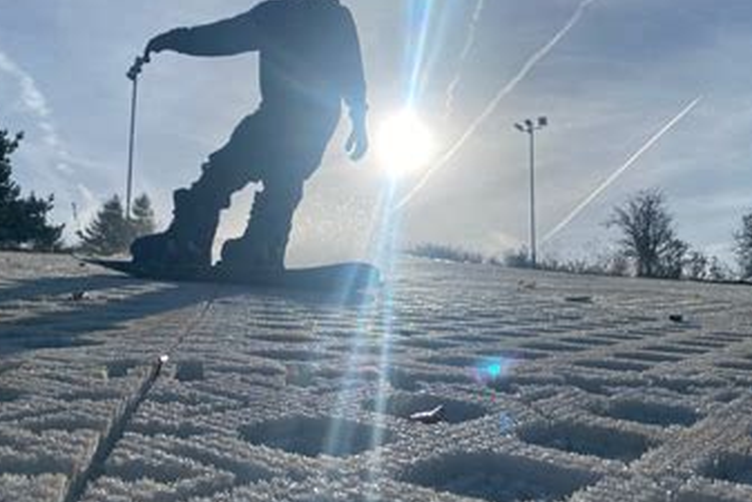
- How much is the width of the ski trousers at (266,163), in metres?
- About 0.385m across.
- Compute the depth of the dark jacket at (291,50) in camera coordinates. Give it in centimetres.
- Roughly 374.9cm from the viewpoint.
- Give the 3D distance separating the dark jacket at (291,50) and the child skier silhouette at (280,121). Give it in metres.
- Roughly 0.292m.
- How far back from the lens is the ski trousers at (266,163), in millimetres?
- 3874mm from the camera.
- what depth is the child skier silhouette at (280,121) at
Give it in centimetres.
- Looks like 382.9cm.
